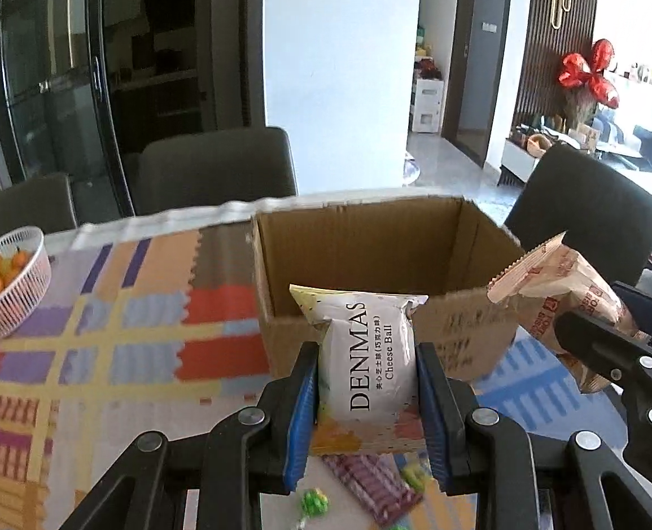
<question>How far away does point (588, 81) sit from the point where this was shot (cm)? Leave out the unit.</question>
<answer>172</answer>
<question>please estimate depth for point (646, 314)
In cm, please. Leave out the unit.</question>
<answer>11</answer>
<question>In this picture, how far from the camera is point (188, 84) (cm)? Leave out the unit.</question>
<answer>277</answer>
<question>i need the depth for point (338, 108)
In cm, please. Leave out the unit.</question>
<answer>131</answer>
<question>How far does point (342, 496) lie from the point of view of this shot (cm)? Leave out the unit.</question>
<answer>26</answer>
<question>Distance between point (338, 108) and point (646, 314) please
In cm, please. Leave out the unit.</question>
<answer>137</answer>
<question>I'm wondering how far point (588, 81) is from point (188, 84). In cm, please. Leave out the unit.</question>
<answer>339</answer>
